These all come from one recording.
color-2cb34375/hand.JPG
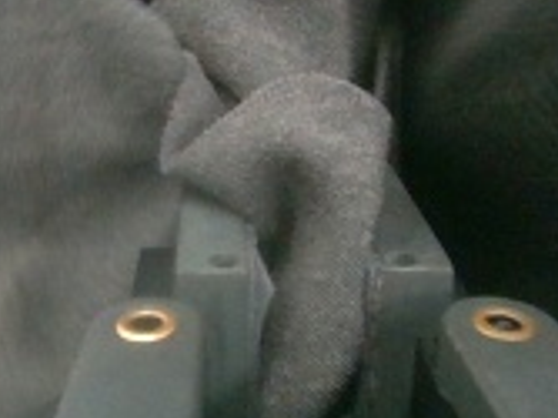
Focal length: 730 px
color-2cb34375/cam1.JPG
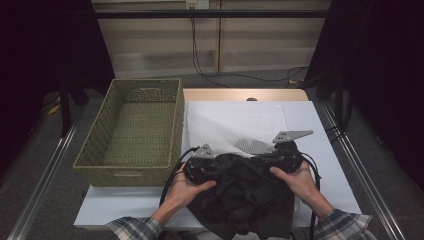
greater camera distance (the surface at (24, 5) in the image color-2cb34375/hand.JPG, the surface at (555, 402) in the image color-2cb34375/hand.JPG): the surface at (24, 5) in the image color-2cb34375/hand.JPG
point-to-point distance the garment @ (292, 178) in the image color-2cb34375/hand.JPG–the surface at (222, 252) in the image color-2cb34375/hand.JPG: 0.5in
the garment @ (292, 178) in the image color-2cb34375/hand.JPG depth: 3.5in
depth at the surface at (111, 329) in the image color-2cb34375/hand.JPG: 2.8in
